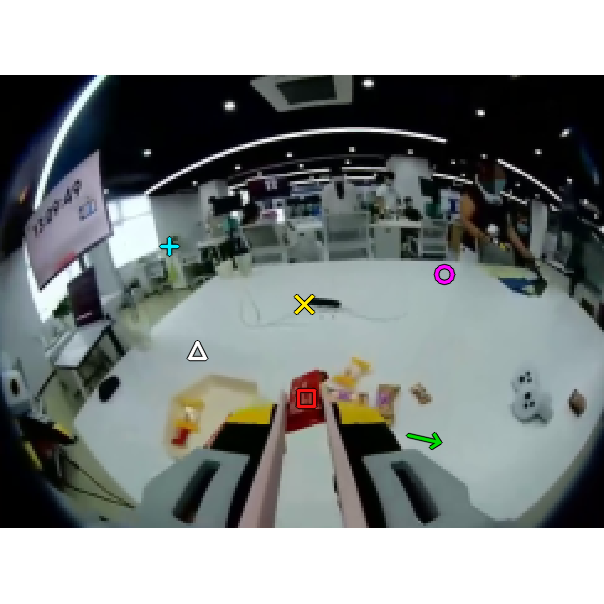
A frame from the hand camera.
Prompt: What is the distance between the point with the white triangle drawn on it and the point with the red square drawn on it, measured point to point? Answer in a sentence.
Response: The direct distance between the point with the white triangle drawn on it and the point with the red square drawn on it works out to 50.1 cm.

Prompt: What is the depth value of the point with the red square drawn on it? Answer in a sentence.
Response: From where the picture was taken, the point with the red square drawn on it is about 11.1 cm away.

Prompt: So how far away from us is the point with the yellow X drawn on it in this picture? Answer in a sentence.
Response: The picture puts the point with the yellow X drawn on it at a depth of 66.8 cm.

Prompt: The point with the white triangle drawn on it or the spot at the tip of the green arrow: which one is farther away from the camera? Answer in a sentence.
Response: When the point with the white triangle drawn on it and the spot at the tip of the green arrow are compared by camera distance, the farther is the point with the white triangle drawn on it.

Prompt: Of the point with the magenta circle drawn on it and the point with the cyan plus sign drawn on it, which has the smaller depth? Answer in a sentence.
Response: Between the point with the cyan plus sign drawn on it and the point with the magenta circle drawn on it, the nearer to the camera turns out to be the point with the magenta circle drawn on it.

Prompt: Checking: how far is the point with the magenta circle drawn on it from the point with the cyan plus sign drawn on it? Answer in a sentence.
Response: Between the point with the magenta circle drawn on it and the point with the cyan plus sign drawn on it, the distance is 437.9 cm.

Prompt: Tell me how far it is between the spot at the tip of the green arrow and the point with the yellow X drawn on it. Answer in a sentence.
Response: The real-world distance between the spot at the tip of the green arrow and the point with the yellow X drawn on it is approximately 55.2 cm.

